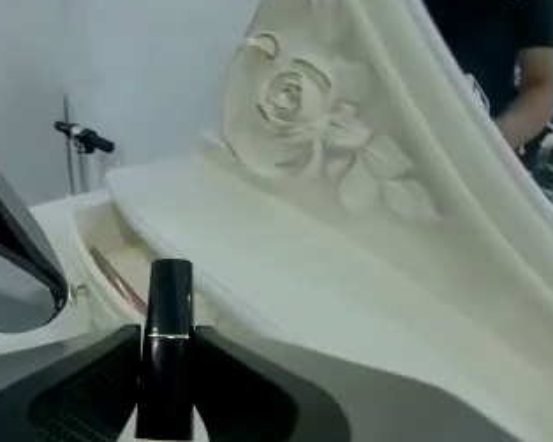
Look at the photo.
Question: Looking at this photo, what's the depth of the lipstick seen at (x=166, y=347)? (in centimeters) Return JSON.
Answer: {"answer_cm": 9.8}

Question: How far from the camera would you say point (x=228, y=117) is? (in centimeters) Return JSON.
Answer: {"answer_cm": 26.4}

Question: please estimate depth for point (x=275, y=249)
(in centimeters) Return JSON.
Answer: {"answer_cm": 20.5}

Question: Estimate depth: point (x=233, y=29). (in centimeters) Return JSON.
Answer: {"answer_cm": 27.5}

Question: Tell me how far into the scene point (x=103, y=344) sits, measured from the camera. (in centimeters) Return JSON.
Answer: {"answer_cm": 7.7}

